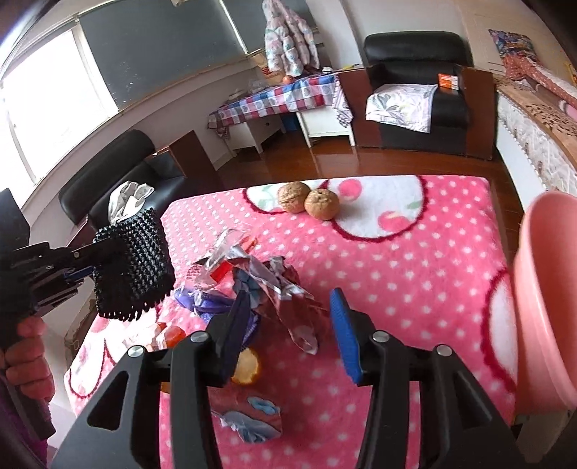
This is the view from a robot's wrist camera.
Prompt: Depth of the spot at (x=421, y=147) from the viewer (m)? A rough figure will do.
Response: About 1.08 m

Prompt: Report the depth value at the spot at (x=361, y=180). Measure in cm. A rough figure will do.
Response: About 25 cm

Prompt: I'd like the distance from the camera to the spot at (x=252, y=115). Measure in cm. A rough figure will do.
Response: About 161 cm

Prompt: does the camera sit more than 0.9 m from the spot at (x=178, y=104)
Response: Yes

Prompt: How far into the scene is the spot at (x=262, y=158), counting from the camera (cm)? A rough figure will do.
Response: About 184 cm

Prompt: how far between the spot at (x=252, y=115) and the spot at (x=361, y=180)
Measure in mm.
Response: About 1690 mm

